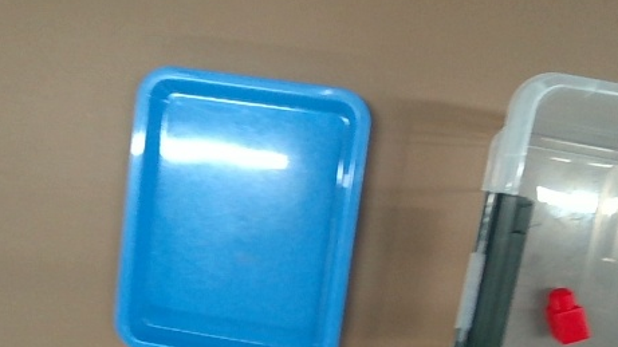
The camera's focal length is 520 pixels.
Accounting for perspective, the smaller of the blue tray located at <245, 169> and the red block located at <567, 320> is the red block.
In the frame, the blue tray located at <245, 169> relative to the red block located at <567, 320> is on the left.
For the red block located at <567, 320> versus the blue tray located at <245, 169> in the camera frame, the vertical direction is down.
